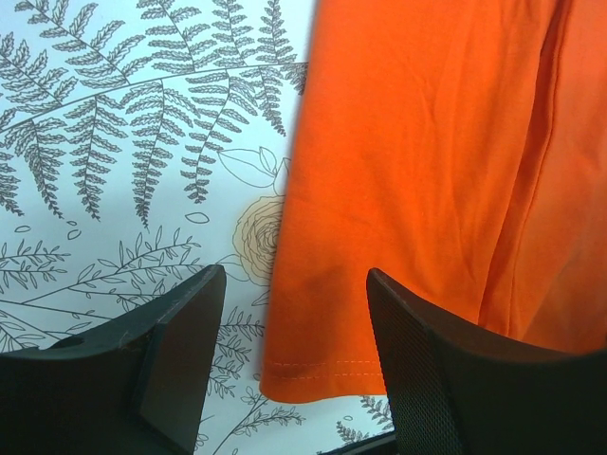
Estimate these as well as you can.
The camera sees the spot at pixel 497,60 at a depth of 178 mm.
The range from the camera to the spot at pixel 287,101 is 154 mm.
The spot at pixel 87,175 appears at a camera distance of 138 mm.
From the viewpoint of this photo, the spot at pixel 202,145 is 147 mm away.
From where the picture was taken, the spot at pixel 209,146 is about 148 mm away.
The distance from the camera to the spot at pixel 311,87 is 154 mm.
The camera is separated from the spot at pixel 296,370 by 170 mm.
